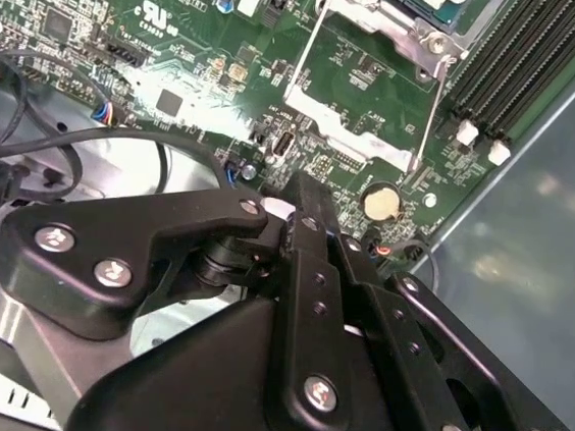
which is nearer, pixel (358, 164) or pixel (219, 248)
(a) pixel (219, 248)
(b) pixel (358, 164)
(a) pixel (219, 248)

Distance of pixel (451, 237) relative to pixel (436, 237)? Use metres.
0.011 m

Let me know the depth of pixel (563, 172).
(a) 0.382 m
(b) 0.189 m
(b) 0.189 m

Q: distance between pixel (277, 23) and pixel (563, 172)?
(a) 0.055 m
(b) 0.246 m
(c) 0.090 m
(d) 0.149 m
(d) 0.149 m

